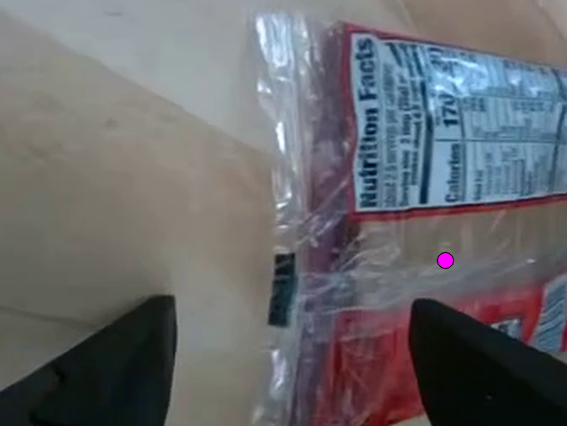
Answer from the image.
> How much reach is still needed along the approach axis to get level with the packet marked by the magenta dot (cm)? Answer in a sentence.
Only counting the approach direction, the packet marked by the magenta dot is forward of the fingertip plane by 3.7 cm.
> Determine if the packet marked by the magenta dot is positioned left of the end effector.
no
